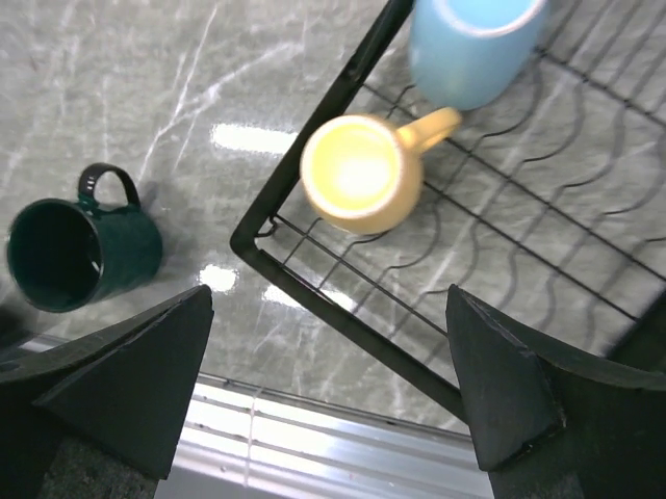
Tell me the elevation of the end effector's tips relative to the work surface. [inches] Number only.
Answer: 8.2
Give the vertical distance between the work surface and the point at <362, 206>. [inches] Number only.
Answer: 5.1
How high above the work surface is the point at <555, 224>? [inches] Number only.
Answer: 0.0
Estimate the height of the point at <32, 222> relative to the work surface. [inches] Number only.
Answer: 3.0
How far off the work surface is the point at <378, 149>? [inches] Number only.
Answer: 5.1
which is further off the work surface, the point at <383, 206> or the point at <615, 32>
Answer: point at <383, 206>
